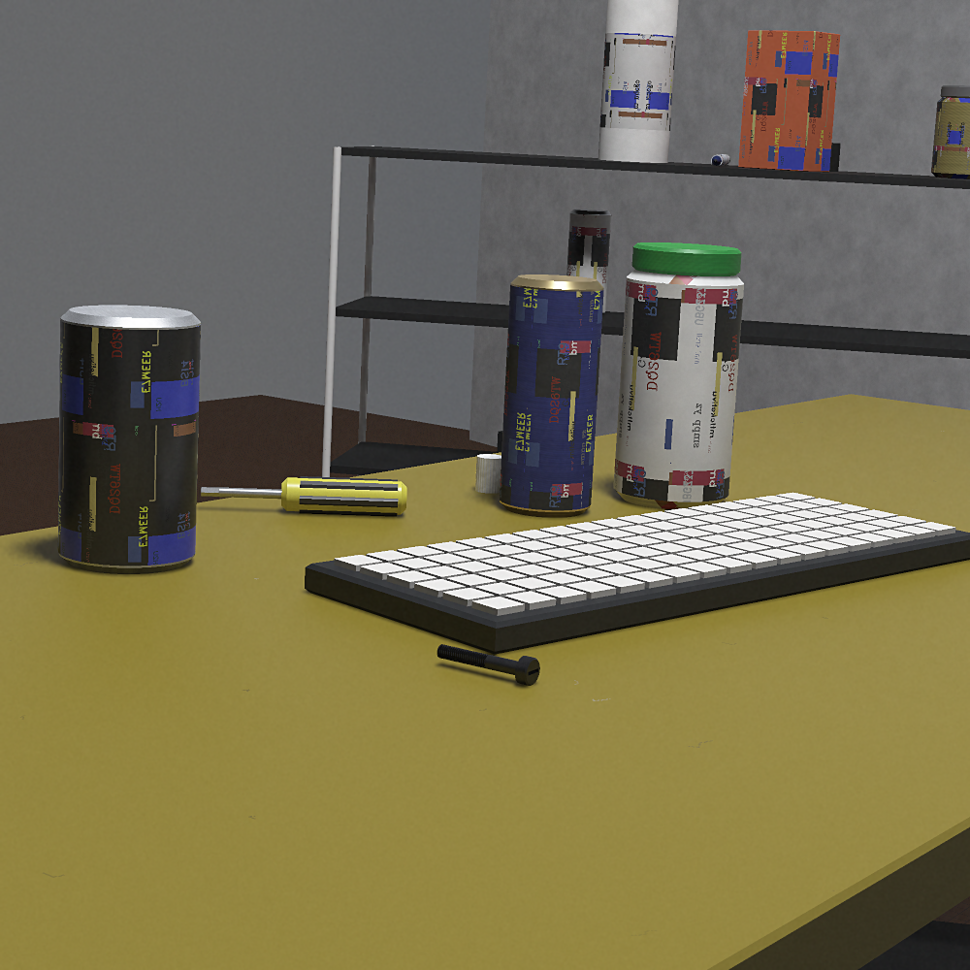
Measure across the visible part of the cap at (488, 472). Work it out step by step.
Physical size ~ 2.3 cm
Edge pixels: (487, 492), (489, 454)
Size in pixels = sqrt((489 - 487)**2 + (492 - 454)**2) = 38 px
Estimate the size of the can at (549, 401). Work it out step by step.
Physical size ~ 13.5 cm
Edge pixels: (543, 516), (557, 276)
Size in pixels = sqrt((557 - 543)**2 + (516 - 276)**2) = 240 px
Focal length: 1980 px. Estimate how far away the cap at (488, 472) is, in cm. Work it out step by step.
Distance = focal length * physical size / size in pixels = 1980 * 2.3 / 38 = 119.8 cm
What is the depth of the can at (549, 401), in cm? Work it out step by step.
Distance = focal length * physical size / size in pixels = 1980 * 13.5 / 240 = 111.4 cm
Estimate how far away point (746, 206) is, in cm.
543.1
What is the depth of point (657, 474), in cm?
116.1
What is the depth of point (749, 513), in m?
1.080
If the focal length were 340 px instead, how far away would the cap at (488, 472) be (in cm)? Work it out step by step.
Distance = focal length * physical size / size in pixels = 340 * 2.3 / 38 = 20.6 cm
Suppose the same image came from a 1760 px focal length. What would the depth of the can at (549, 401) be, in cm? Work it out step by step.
Distance = focal length * physical size / size in pixels = 1760 * 13.5 / 240 = 99.0 cm
